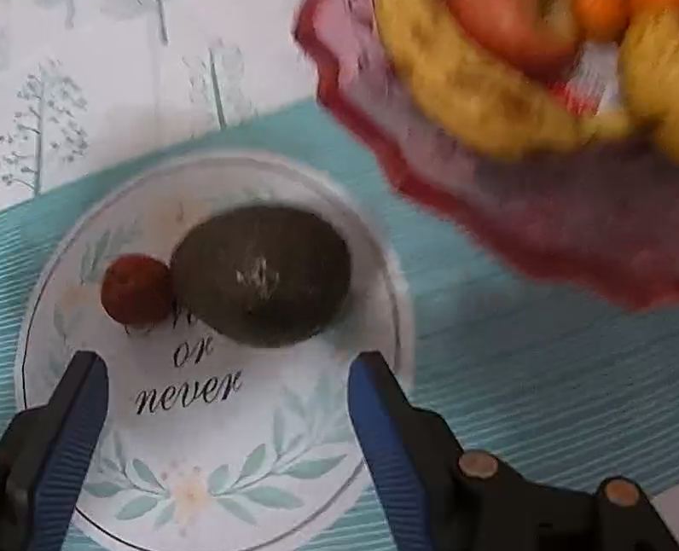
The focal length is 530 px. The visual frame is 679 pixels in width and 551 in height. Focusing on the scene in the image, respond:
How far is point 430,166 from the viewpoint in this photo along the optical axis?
6.50 inches

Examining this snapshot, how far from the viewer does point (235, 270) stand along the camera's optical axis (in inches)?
7.21

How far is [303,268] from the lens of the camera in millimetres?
179

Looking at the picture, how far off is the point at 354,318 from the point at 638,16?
187 millimetres

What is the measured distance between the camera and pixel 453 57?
18.3cm

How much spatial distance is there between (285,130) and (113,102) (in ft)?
0.402

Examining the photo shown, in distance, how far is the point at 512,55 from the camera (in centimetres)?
19.5

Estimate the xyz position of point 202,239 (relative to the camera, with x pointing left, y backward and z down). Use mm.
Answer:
(52, -194, -14)

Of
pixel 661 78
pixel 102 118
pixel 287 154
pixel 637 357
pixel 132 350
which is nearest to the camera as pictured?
pixel 661 78

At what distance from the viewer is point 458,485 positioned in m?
0.083

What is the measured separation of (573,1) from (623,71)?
0.040m

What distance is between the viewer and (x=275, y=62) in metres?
0.276

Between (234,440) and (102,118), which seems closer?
(234,440)

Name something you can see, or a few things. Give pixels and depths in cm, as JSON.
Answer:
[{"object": "small red fruit", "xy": [136, 287], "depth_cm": 21.3}, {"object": "banana", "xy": [465, 83], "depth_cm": 18.1}, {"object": "apple", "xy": [516, 14], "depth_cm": 18.9}, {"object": "avocado", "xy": [264, 275], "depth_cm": 18.0}, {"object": "round leaf-print mat", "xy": [217, 509], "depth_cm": 19.9}, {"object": "pink bowl", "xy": [550, 228], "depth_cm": 16.2}]

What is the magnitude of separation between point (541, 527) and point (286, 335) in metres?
0.124

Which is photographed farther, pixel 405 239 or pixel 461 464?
pixel 405 239

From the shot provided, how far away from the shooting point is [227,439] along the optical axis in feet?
0.688

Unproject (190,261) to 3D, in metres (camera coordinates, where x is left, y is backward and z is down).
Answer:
(0.058, -0.197, -0.005)
